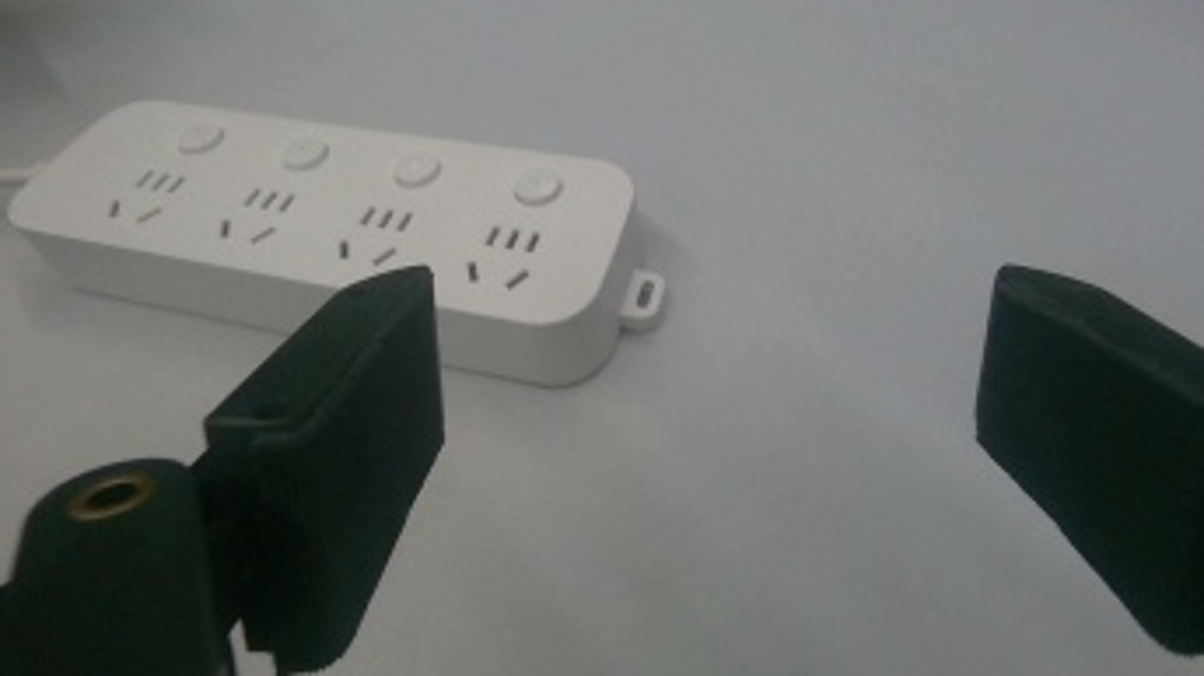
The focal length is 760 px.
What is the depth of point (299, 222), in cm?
23.7
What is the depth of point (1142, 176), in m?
0.278
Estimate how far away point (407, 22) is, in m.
0.368
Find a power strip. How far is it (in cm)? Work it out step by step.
Pixel: (208, 211)
Endpoints: (16, 197), (661, 284)
Span in the image = sqrt((661 - 16)^2 + (284 - 197)^2) = 651 px
True span ≈ 21.7 cm
Distance from the camera = focal length * true span / span in the image = 760 * 21.7 / 651 = 25.3 cm
